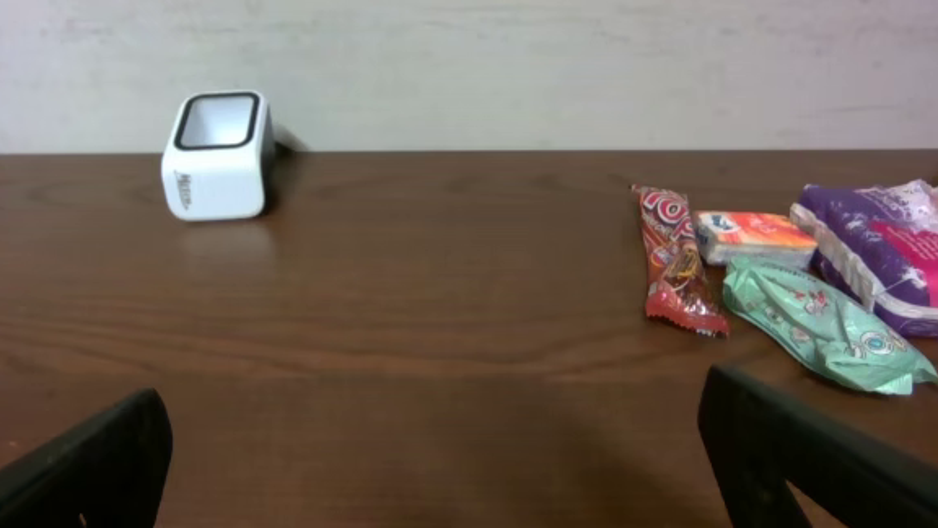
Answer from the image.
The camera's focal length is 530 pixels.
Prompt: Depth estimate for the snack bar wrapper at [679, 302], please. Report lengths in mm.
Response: 343

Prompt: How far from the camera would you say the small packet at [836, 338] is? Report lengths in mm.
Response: 298

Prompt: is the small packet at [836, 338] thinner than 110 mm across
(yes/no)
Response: yes

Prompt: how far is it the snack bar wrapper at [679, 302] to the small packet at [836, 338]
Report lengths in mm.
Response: 83

